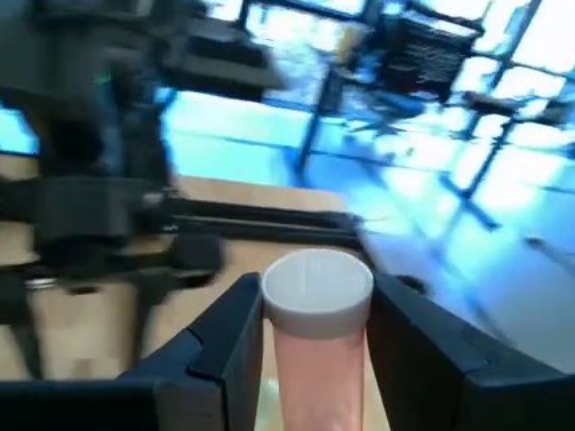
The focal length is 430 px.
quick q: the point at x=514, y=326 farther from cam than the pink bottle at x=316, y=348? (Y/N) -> Y
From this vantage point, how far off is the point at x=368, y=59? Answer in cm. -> 221.2
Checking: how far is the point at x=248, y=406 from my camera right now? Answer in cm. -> 8.1
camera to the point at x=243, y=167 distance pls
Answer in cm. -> 271.7
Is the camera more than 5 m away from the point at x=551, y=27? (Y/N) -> N
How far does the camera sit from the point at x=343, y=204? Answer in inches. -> 33.1
